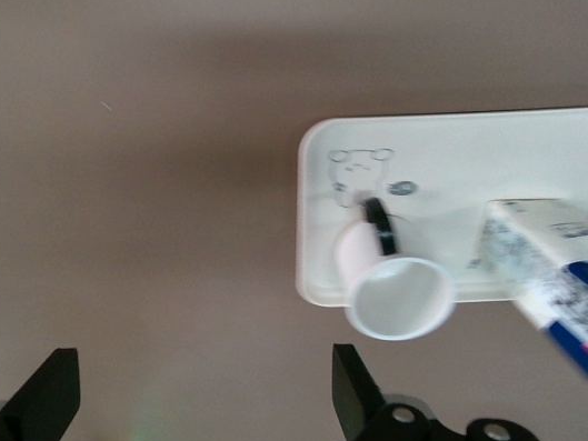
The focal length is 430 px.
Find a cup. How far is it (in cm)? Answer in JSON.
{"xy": [408, 306], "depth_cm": 43.1}
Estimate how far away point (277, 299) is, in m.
0.49
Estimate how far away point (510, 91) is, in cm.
38.3
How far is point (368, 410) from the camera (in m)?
0.11
